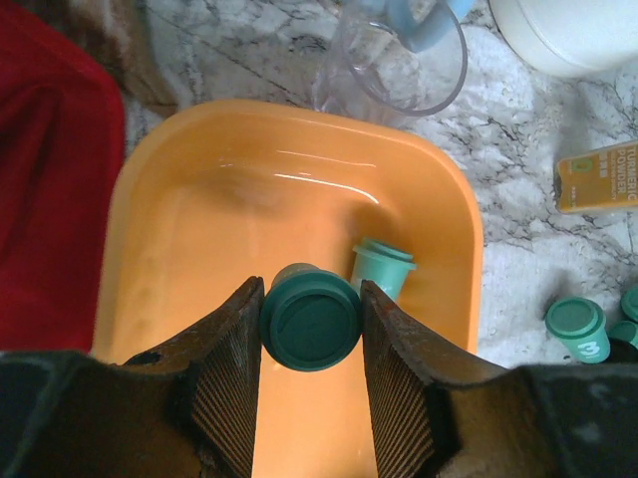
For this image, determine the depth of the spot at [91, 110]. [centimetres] 18.9 centimetres
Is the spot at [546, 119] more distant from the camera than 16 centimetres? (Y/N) Y
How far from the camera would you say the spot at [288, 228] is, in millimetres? 221 millimetres
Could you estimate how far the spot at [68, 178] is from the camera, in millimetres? 187 millimetres
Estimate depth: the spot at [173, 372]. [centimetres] 6.3 centimetres
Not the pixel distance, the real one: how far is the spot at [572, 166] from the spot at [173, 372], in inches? 12.0 inches
